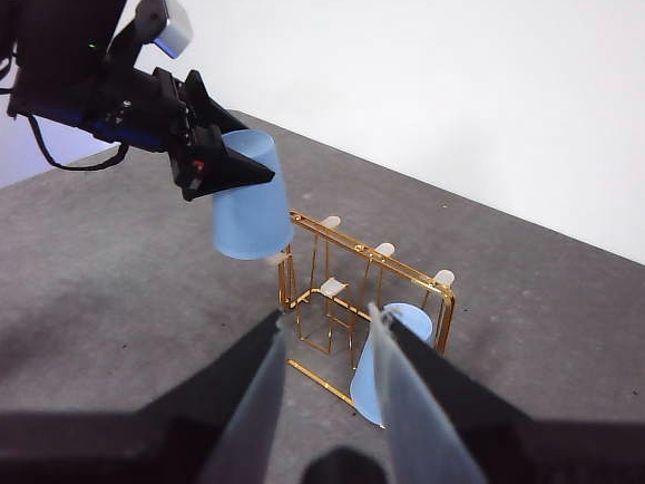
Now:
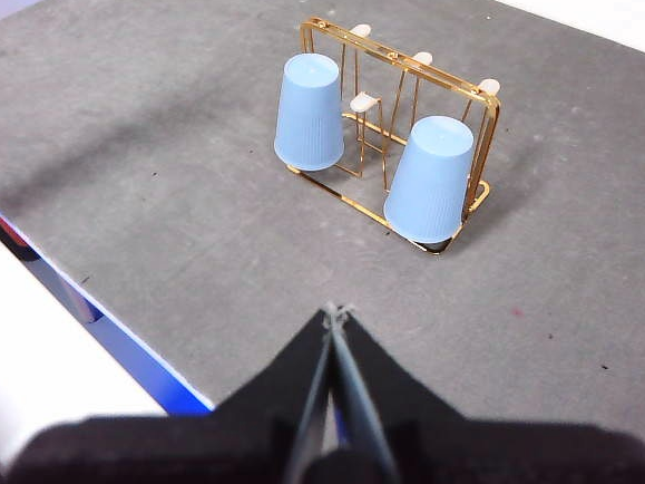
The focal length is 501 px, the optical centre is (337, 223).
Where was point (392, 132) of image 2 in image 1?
[359, 308]
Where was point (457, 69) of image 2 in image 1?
[418, 253]
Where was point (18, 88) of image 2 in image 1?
[2, 255]
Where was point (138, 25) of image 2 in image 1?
[128, 200]
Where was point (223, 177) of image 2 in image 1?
[193, 351]
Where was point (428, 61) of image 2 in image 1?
[390, 253]
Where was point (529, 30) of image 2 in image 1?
[481, 219]
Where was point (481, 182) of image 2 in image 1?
hidden
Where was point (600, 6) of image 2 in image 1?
[541, 202]
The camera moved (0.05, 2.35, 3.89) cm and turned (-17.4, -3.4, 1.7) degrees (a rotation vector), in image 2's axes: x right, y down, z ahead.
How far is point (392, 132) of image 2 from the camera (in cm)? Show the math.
In image 1: (359, 308)
Lens distortion: small
With the camera's turn undone = (359, 308) rotated by (17.4, 3.4, -1.7) degrees = (389, 154)
Parallax in y = 154 - 132 = 22 px
Pixels from centre = 154 - 223 = -69 px
Depth = (focal length · move down - pixels from centre · move ahead) / parallax = (501 · 2.35 - (-69) · 3.89) / 22 = (1177.35 - (-268.41)) / 22 = 1445.76 / 22 = 65.7 cm
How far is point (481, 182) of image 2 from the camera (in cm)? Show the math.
In image 1: hidden, so can't triangulate
Estimated depth ≈ 60.5 cm
